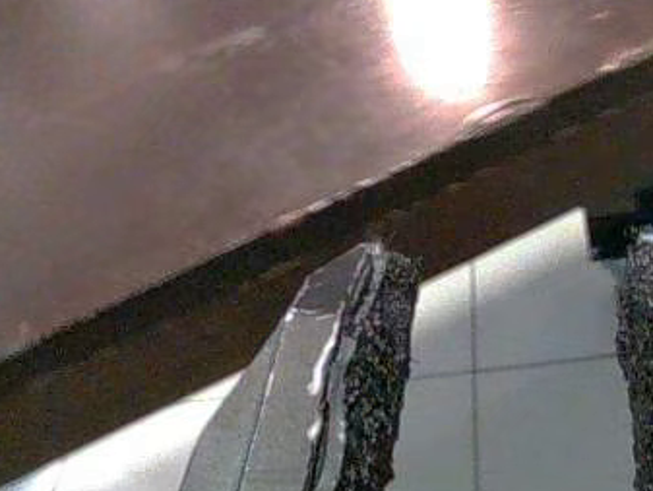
the spot at 128,53 camera range - 34.8 centimeters.
the spot at 128,53 distance from the spot at 442,235 - 17.1 centimeters.
the spot at 134,315 depth estimate - 24.4 centimeters.
measured depth of the spot at 121,144 - 30.1 centimeters.
viewer distance to the spot at 438,142 - 23.9 centimeters.
the spot at 528,146 depth value - 24.7 centimeters.
the spot at 497,218 depth estimate - 26.4 centimeters.
